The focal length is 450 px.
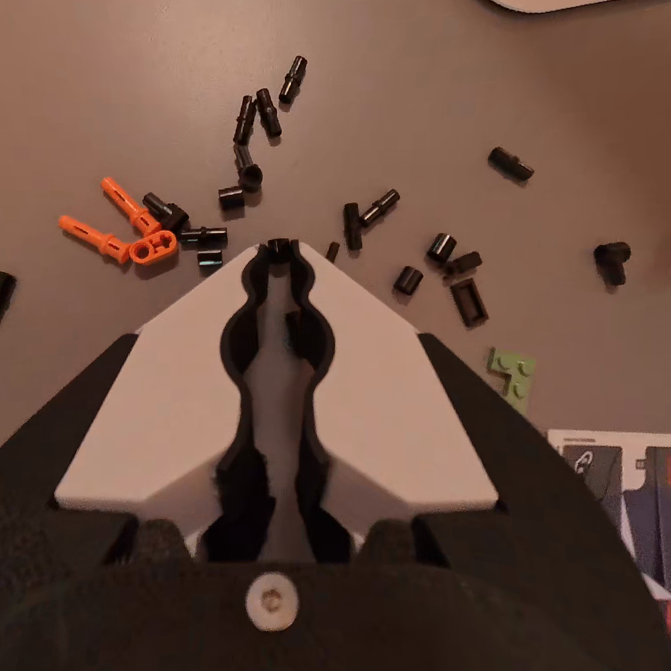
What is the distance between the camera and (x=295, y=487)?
0.516 feet

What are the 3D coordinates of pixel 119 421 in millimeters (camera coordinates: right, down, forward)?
(-36, 14, 72)

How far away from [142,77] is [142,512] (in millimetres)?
144

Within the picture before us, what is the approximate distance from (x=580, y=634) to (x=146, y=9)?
192 mm

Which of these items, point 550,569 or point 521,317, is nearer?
point 550,569

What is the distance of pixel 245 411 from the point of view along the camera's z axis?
3.04 inches

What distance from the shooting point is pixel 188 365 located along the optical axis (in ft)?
0.275

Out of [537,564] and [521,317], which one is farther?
[521,317]

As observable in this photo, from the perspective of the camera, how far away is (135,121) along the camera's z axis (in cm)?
14.0

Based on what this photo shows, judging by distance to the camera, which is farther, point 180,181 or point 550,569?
point 180,181

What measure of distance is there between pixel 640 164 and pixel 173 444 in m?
0.198

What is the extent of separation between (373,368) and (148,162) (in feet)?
0.361

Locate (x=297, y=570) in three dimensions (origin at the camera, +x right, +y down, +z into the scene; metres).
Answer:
(-0.005, 0.027, 0.055)

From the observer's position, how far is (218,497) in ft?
0.237

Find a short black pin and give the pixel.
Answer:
(278, 250)

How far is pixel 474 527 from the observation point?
6.7cm

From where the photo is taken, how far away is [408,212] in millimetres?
163

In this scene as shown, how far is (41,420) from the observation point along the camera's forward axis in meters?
0.070
